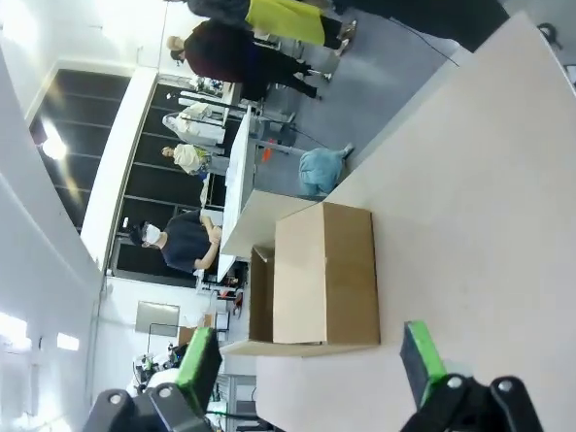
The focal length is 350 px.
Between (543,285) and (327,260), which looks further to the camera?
(327,260)

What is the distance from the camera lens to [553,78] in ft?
1.002

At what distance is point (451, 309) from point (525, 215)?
0.565 ft

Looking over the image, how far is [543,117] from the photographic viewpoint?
32.4cm

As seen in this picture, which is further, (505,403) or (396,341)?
(396,341)

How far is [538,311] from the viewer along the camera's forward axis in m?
0.304

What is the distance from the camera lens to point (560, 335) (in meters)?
0.267

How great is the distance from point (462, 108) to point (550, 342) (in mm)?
356

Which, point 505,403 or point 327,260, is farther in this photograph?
point 327,260

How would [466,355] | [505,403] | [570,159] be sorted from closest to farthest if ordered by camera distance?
1. [505,403]
2. [570,159]
3. [466,355]

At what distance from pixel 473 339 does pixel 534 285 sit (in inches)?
4.63

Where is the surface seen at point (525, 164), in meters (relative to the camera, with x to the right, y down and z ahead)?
(0.281, -0.063, 0.353)

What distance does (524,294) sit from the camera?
33.1cm

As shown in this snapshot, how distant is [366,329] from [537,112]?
40.0cm

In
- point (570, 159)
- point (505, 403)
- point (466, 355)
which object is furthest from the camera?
point (466, 355)

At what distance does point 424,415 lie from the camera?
3.11 inches

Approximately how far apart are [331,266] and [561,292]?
33.5 cm

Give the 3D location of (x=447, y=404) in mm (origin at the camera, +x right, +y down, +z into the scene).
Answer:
(44, 51, 81)

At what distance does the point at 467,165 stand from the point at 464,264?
14.0 cm

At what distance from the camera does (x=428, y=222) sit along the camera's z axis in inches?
20.96

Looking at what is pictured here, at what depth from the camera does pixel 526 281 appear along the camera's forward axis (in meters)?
0.331

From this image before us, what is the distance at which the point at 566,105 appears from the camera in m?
0.288

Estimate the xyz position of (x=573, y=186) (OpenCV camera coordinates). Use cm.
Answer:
(29.3, -3.3, 28.0)
